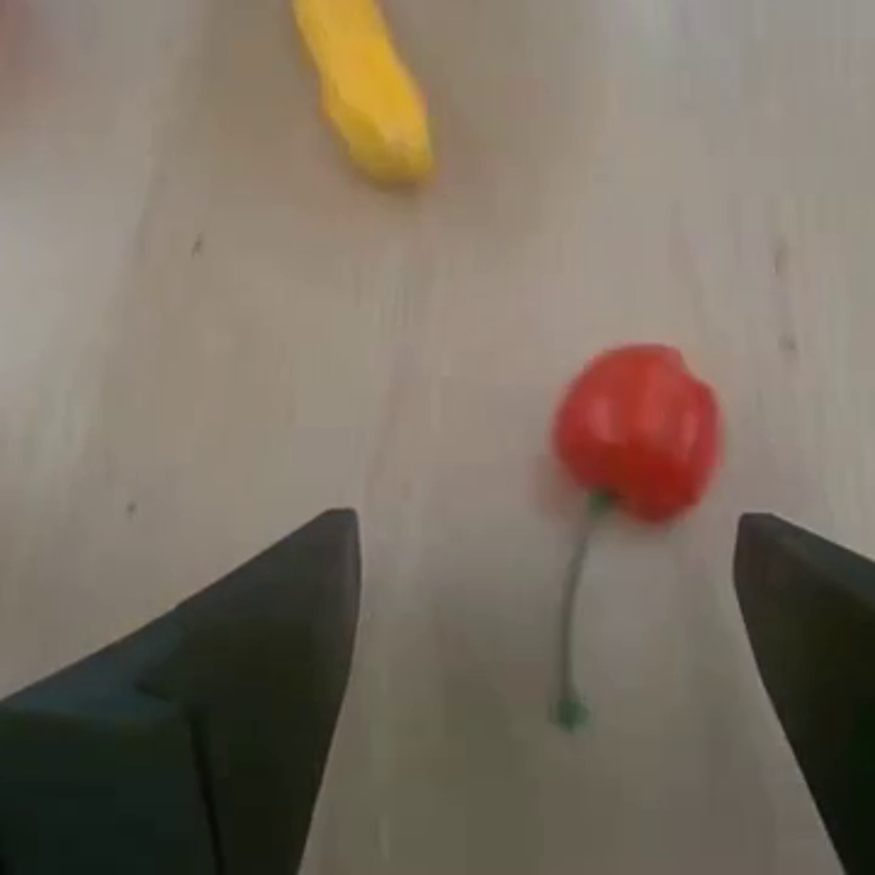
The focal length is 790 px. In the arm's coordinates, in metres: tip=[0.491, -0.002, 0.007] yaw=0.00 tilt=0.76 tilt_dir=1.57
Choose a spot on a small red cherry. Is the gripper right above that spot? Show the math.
Small red cherry: pixel (635, 431)
Going straight down, the gripper lands at: (532, 587)
Gap right in the picture ≈ 0.015 m
Gap up in the picture ≈ 0.020 m
Picture right, in the arm's axes = (cos(yaw), sin(yaw)) = (cos(0.00), sin(0.00)) = (1.000, 0.000)
Picture up, in the arm's axes = (-sin(yaw), cos(yaw)) = (0.000, 1.000)
Move = gap right × picture right + gap up × picture up = 0.015 × (1.000, 0.000) + 0.020 × (0.000, 1.000) = (0.015, 0.020) m
New position = tip + move = (0.491, -0.002) + (0.015, 0.020) = (0.506, 0.018) m
Distance to move = √(0.015² + 0.020²) = 0.025 m
Lined up (within 0.02 m)? 0.025 ≥ 0.02, so no
